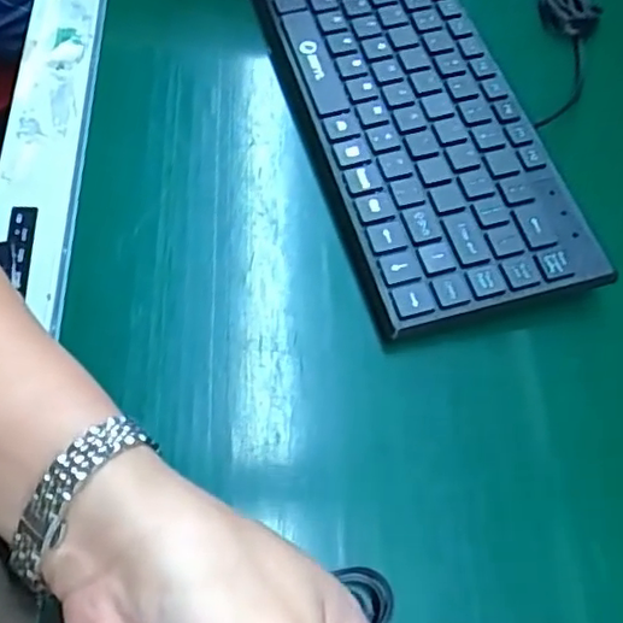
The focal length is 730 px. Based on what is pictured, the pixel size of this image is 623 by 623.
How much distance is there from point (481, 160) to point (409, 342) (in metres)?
0.112

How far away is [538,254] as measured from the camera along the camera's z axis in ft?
1.244

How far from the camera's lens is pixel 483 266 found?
0.375 meters

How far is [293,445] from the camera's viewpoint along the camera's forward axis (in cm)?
33.9

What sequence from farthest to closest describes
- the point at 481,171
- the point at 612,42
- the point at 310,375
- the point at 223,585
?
the point at 612,42, the point at 481,171, the point at 310,375, the point at 223,585

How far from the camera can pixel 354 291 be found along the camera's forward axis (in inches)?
15.42

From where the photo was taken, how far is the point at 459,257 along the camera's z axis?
37.5cm

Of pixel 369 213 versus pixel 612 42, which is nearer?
pixel 369 213

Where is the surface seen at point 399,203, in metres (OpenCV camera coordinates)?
(0.047, -0.058, 0.389)

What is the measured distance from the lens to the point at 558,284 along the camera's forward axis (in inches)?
14.72

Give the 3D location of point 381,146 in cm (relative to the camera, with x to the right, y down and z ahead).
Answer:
(3.9, -9.2, 40.4)

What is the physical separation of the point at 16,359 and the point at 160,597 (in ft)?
0.319

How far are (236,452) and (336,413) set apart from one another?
0.168 feet

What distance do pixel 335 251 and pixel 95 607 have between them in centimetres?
23.7

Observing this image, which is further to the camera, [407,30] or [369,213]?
[407,30]

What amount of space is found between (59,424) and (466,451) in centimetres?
19.8

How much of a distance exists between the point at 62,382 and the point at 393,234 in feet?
0.639

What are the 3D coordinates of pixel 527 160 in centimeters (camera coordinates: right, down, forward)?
(11.8, -8.3, 40.6)

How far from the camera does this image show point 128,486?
222 mm

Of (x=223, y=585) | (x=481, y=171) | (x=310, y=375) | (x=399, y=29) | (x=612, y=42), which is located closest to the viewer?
(x=223, y=585)

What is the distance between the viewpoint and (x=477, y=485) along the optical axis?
1.151 ft

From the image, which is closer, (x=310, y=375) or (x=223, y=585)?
(x=223, y=585)

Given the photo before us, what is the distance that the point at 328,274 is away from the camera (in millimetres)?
393
